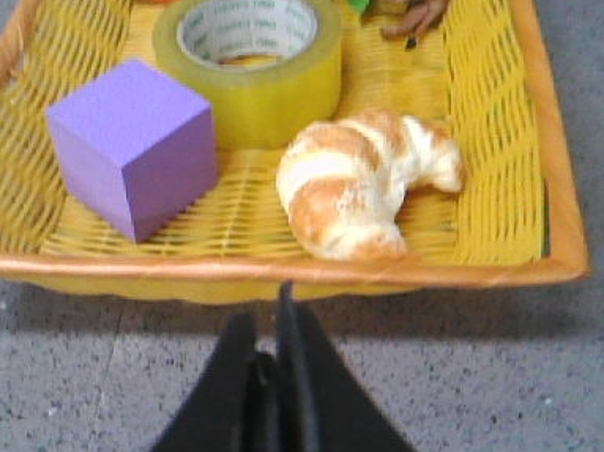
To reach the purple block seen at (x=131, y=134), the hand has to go left.
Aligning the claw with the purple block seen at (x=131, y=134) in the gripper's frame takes 6.4 centimetres to the left and 4.5 centimetres down.
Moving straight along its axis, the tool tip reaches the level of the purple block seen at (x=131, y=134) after 24.6 centimetres.
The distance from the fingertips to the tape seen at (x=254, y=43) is 39.7 centimetres.
